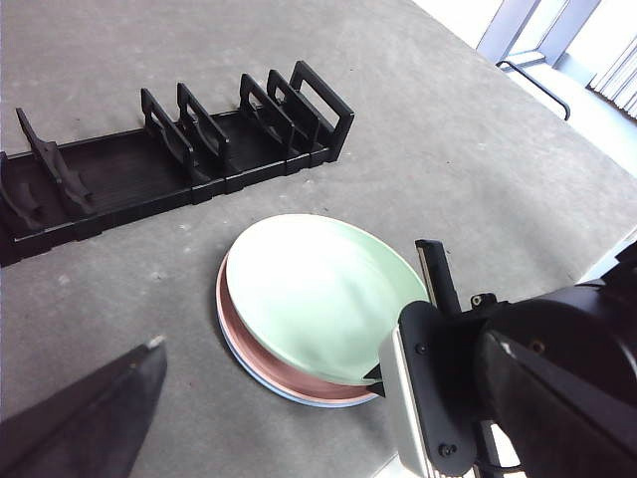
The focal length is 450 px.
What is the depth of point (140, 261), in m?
0.445
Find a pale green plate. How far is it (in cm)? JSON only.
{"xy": [318, 289], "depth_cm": 45.4}
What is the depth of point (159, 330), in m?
0.408
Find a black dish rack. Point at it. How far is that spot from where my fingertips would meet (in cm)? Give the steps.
Where the fingertips would meet: at (329, 348), depth: about 12.3 cm
Black dish rack: at (170, 169), depth: about 52.4 cm
Ahead = object depth - fingertip depth = 52.4 - 12.3 = 40.1 cm
Right of the fingertips: about -18.1 cm
Down from the fingertips: about -11.1 cm
Straight-line distance = sqrt(ahead^2 + right^2 + down^2) = sqrt(40.1^2 + (-18.1)^2 + (-11.1)^2) = 45.4 cm
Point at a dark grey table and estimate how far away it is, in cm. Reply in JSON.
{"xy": [478, 149], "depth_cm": 75.9}
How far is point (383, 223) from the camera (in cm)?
58.0
